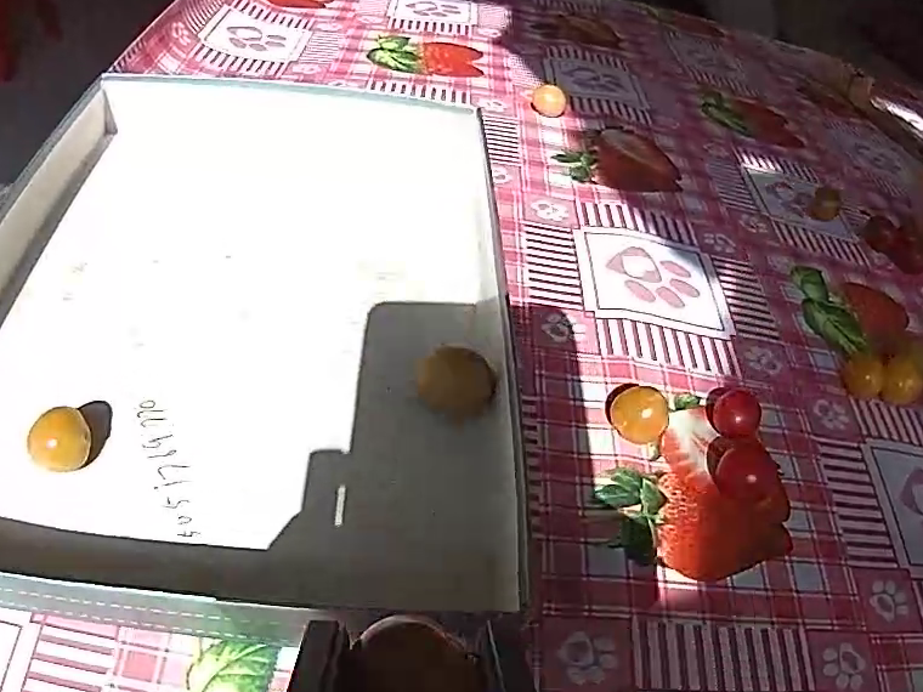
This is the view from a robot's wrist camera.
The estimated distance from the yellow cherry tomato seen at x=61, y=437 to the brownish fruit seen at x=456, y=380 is 5.2in.
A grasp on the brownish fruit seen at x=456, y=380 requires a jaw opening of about 1.1in.
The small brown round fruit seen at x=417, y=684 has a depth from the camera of 4.2in.
